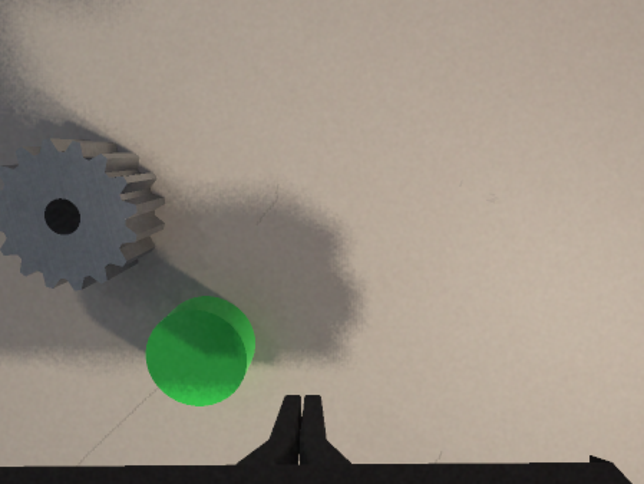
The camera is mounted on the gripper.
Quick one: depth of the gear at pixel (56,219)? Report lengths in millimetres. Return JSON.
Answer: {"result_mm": 160}
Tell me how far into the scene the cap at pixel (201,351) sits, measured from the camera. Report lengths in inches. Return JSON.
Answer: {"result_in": 6.6}
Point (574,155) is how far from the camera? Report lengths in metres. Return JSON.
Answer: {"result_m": 0.165}
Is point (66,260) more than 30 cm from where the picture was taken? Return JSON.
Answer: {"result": false}
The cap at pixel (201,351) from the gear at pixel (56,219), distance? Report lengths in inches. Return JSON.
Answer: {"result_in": 2.5}
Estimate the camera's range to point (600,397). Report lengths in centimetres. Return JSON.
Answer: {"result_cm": 18.1}
